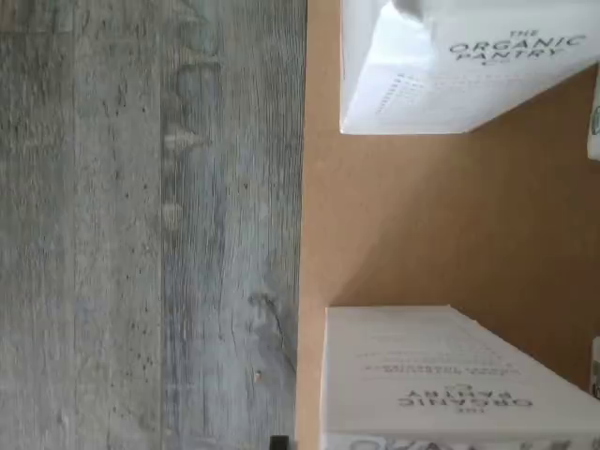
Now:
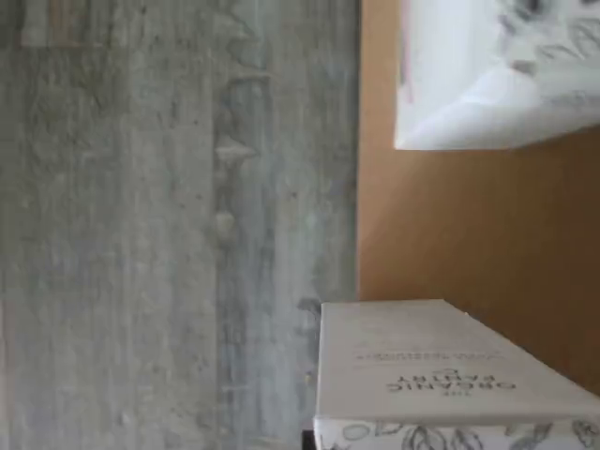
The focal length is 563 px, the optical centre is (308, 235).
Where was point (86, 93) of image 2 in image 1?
[29, 78]
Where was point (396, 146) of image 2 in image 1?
[341, 130]
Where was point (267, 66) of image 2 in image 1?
[218, 51]
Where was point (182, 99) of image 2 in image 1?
[128, 85]
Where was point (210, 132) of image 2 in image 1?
[157, 120]
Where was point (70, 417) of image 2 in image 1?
[8, 416]
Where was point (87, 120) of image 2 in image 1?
[29, 106]
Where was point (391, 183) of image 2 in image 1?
[336, 170]
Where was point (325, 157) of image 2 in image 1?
[277, 147]
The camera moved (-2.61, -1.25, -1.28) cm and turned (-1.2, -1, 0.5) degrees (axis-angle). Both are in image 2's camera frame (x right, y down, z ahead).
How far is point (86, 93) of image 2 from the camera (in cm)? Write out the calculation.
Match in image 1: (29, 78)
Lens distortion: small
Corrected for the turn = (29, 78) rotated by (1.2, 1, -0.5) degrees = (38, 69)
Shift in x = 38 - 86 = -48 px
Pixels from centre = 38 - 308 = -270 px
Depth = (focal length * move right - pixels from centre * move ahead) / shift = (563 * (-2.61) - (-270) * (-1.28)) / (-48) = (-1469.43 - 345.6) / (-48) = -1815.03 / (-48) = 37.8 cm
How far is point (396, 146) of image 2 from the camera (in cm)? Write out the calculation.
Match in image 1: (341, 130)
Lens distortion: small
Corrected for the turn = (341, 130) rotated by (1.2, 1, -0.5) degrees = (350, 117)
Shift in x = 350 - 396 = -46 px
Pixels from centre = 350 - 308 = 42 px
Depth = (focal length * move right - pixels from centre * move ahead) / shift = (563 * (-2.61) - 42 * (-1.28)) / (-46) = (-1469.43 - (-53.76)) / (-46) = -1415.67 / (-46) = 30.8 cm
